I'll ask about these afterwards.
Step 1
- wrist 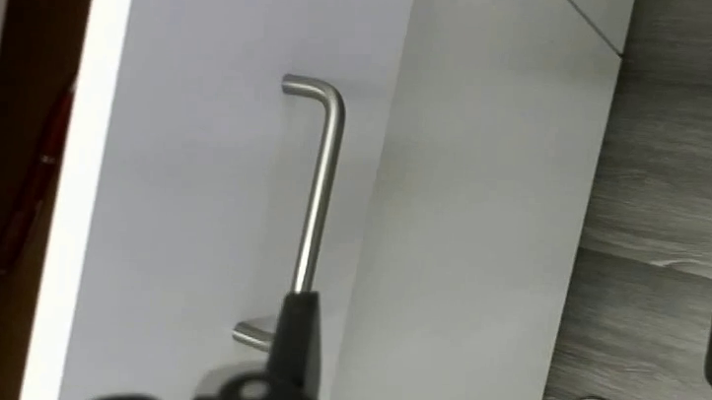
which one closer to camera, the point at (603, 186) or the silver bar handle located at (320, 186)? silver bar handle located at (320, 186)
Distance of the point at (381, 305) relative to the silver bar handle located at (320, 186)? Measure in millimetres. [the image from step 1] 240
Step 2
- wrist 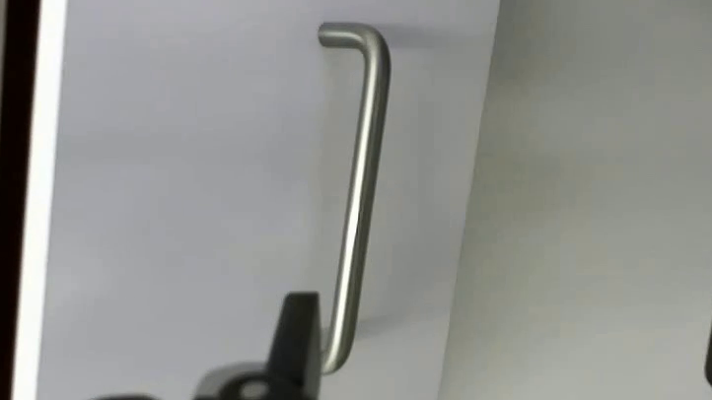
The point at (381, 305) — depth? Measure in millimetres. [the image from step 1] 502
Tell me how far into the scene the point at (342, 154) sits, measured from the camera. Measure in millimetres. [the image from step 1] 334
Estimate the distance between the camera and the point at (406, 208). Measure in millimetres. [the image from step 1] 502
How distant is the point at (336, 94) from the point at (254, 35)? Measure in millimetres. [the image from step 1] 37
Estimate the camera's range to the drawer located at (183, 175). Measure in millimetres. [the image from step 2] 208
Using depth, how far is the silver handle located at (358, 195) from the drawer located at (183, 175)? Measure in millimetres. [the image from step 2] 50
